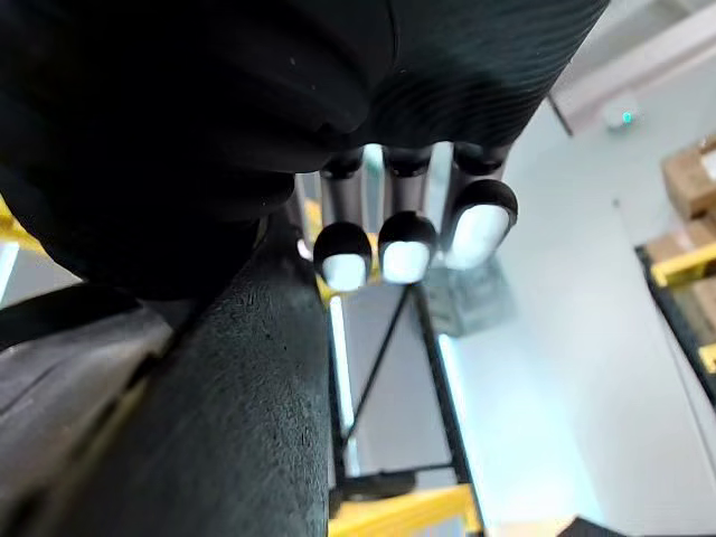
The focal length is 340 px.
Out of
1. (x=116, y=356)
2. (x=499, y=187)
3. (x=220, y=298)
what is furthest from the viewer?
(x=499, y=187)

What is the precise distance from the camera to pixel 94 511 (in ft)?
0.15

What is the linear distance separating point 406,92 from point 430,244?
0.181 ft

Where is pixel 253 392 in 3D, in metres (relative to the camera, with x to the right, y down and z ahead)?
(-0.019, 0.022, 0.067)

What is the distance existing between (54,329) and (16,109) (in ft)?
0.12

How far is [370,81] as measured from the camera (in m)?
0.06

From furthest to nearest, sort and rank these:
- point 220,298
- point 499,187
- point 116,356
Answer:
point 499,187
point 220,298
point 116,356

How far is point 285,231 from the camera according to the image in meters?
0.10

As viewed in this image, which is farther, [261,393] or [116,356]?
[261,393]

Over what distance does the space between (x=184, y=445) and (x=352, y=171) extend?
97mm

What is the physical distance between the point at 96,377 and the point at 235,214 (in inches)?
1.44

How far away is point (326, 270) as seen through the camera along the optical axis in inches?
4.90

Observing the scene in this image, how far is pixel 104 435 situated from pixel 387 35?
0.08m

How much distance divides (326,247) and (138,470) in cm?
8.7

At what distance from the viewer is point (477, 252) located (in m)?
0.12

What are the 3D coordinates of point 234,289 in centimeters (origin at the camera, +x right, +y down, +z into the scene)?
(-2.3, 0.1, 6.8)

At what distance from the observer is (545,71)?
0.244ft

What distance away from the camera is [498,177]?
0.355 ft

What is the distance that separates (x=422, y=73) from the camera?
7.1 cm

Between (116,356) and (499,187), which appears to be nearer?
(116,356)

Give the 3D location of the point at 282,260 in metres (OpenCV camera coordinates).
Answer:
(-0.018, -0.006, 0.092)

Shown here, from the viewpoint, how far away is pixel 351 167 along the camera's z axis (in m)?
0.12

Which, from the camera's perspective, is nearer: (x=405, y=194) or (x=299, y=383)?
(x=299, y=383)
